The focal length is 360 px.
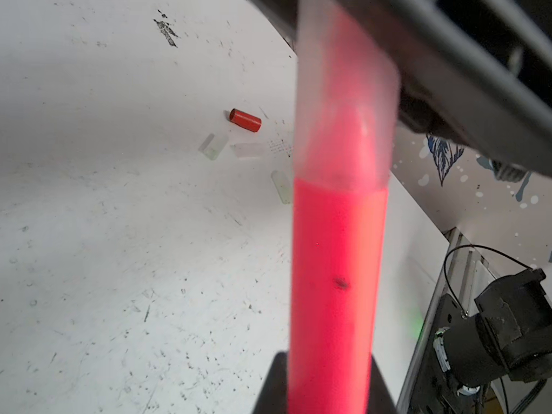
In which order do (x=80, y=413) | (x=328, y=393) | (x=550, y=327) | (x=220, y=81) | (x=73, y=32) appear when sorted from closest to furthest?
1. (x=328, y=393)
2. (x=80, y=413)
3. (x=550, y=327)
4. (x=73, y=32)
5. (x=220, y=81)

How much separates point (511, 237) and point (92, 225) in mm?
669

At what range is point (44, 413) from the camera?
22.9cm

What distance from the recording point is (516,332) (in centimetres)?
34.7

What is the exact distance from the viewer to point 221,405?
0.283 m

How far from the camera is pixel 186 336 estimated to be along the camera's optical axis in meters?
0.293

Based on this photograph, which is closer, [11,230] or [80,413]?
[80,413]

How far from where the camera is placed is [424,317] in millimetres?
478

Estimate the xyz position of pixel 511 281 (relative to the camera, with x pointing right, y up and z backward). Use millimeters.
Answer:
(245, -72, -363)

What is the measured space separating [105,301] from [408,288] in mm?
369

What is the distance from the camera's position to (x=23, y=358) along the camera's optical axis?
236mm

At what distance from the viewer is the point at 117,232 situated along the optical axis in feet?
0.998

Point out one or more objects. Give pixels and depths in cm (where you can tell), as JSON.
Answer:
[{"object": "pink pen", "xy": [334, 291], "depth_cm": 5.9}, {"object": "clear cap", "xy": [344, 94]}]

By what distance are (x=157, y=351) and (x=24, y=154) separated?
0.166m

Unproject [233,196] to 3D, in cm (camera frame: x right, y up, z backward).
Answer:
(-4.2, 1.3, -39.3)

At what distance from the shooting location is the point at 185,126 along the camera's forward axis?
406 millimetres

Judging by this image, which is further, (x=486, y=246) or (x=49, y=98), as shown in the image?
(x=486, y=246)
